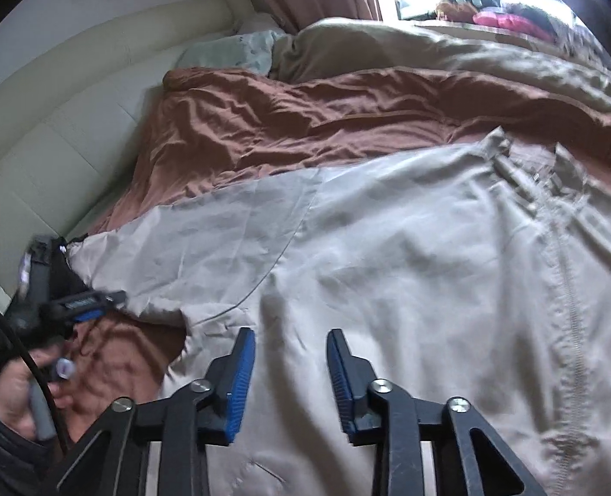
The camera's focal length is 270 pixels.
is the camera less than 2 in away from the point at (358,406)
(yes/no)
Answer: No.
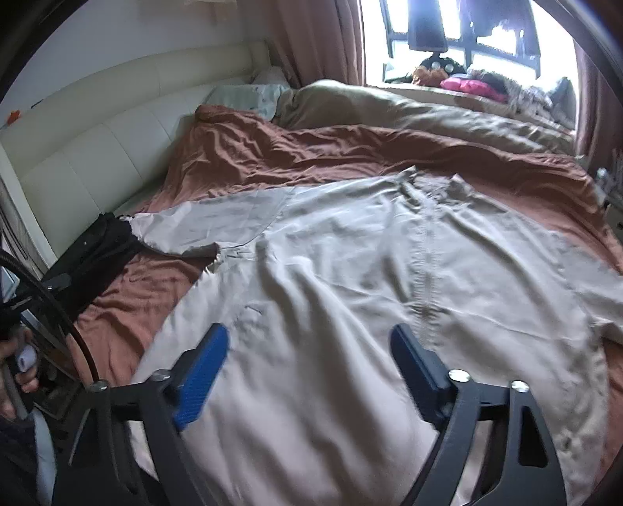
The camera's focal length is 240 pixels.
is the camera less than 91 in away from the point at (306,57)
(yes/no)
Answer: Yes.
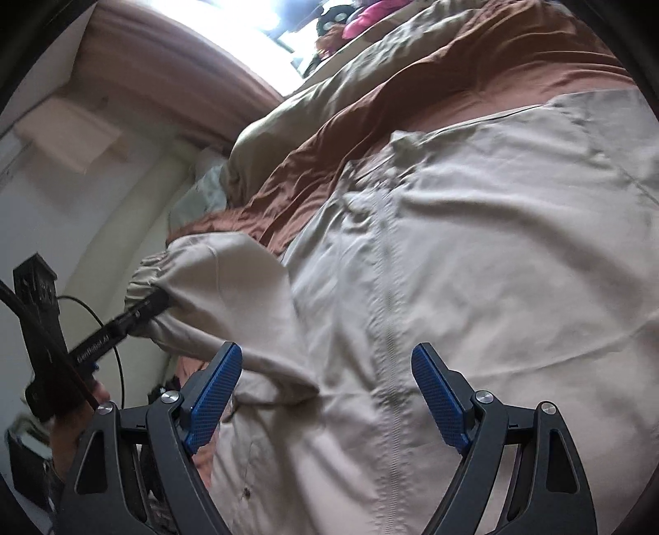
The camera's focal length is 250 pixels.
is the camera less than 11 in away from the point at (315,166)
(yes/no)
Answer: No.
